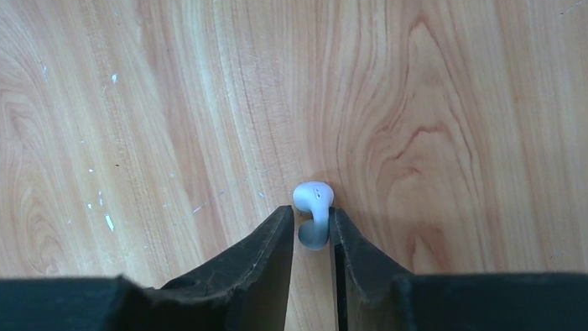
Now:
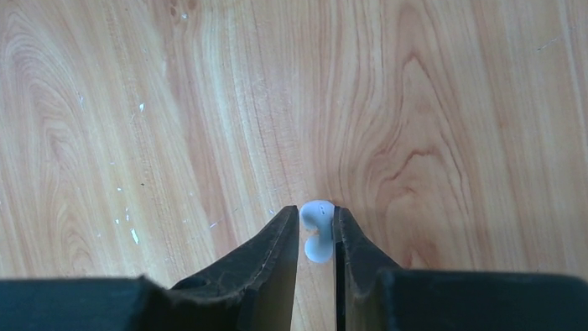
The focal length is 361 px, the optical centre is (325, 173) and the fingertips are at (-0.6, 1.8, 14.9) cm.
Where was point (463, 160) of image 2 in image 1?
[474, 138]
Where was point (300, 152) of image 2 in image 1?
[293, 129]
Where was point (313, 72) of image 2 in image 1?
[308, 39]
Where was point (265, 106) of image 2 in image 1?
[254, 77]
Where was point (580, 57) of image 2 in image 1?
out of view
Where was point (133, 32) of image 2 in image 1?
out of view
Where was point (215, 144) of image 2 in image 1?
[198, 119]
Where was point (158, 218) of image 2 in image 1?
[135, 202]
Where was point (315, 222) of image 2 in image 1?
[310, 205]
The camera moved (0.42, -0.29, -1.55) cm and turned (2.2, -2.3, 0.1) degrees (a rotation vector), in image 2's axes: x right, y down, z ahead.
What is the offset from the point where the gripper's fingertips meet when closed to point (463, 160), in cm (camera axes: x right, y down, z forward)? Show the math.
In image 1: (474, 138)
Lens distortion: small
Corrected for the turn = (474, 138) rotated by (-2.2, 2.3, -0.1) degrees = (491, 151)
Parallax in x = 491 - 463 = 28 px
Pixels from centre = 491 - 325 = 166 px
Depth = (focal length * move right - pixels from centre * move ahead) / parallax = (361 * 0.42 - 166 * (-1.55)) / 28 = (151.62 - (-257.3)) / 28 = 408.92 / 28 = 14.6 cm
Right of the camera = (x - centre x) * depth / focal length = (463 - 325) * 14.6 / 361 = 5.6 cm
Down from the camera = (y - centre y) * depth / focal length = (160 - 173) * 14.6 / 361 = -0.5 cm
From the fingertips = (right, down, depth) - fingertips = (5.6, -0.5, 14.6) - (-0.6, 1.8, 14.9) = (6.2, -2.3, -0.3) cm
Would the fingertips close on that exact spot? no
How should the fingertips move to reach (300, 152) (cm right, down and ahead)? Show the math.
In image 1: (293, 129)
Lens distortion: small, but the parallax is too slight for a reliable depth
Depth by eye: about 16.7 cm
Right of the camera = (x - centre x) * depth / focal length = (300 - 325) * 16.7 / 361 = -1.2 cm
Down from the camera = (y - centre y) * depth / focal length = (152 - 173) * 16.7 / 361 = -1.0 cm
From the fingertips = (right, down, depth) - fingertips = (-1.2, -1.0, 16.7) - (-0.6, 1.8, 14.9) = (-0.6, -2.8, 1.8) cm
Would the fingertips close on that exact spot? no
